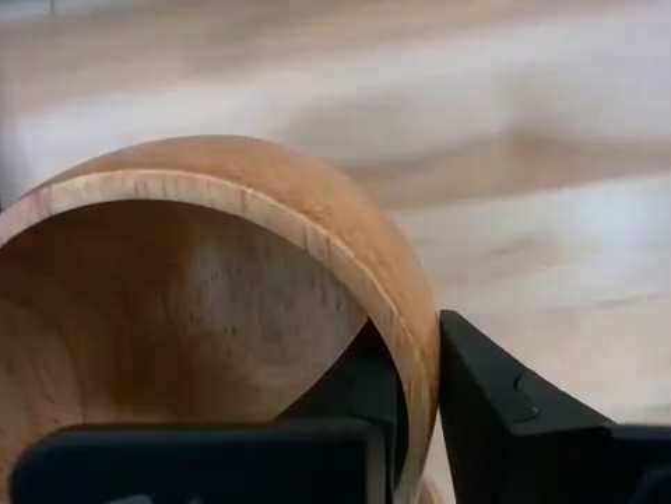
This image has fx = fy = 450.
Along the camera's viewing axis, the point at (628,80) is 14 centimeters out.
From the lens, the point at (424,336) is about 8 centimeters away.
From where the picture was taken, the point at (283,273) is about 13 centimeters away.
